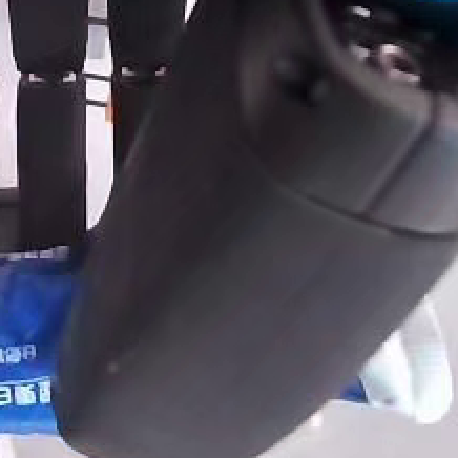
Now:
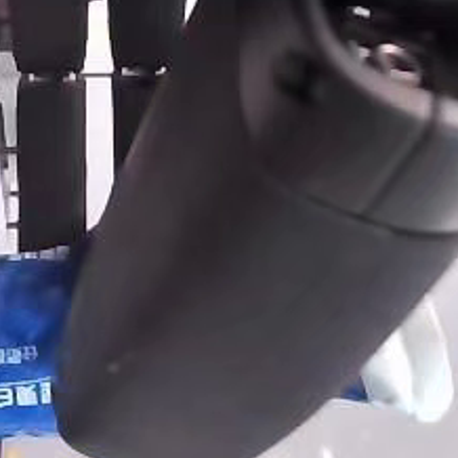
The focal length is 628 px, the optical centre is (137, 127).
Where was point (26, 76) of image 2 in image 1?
on the gripper
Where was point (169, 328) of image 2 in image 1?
on the gripper
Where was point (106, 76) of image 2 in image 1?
on the gripper
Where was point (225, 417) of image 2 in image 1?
on the gripper
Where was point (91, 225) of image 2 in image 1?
on the gripper
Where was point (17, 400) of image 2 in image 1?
on the gripper
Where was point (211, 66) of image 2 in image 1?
on the gripper
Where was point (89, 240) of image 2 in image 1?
on the gripper
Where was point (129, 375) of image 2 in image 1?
on the gripper
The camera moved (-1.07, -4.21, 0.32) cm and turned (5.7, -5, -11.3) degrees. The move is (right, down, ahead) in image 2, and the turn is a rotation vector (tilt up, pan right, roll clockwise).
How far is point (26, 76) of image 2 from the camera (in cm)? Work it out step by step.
Match in image 1: it moves with the camera, so can't triangulate
Depth ≈ 5.5 cm
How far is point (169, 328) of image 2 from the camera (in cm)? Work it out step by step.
Match in image 1: it moves with the camera, so can't triangulate
Depth ≈ 7.7 cm
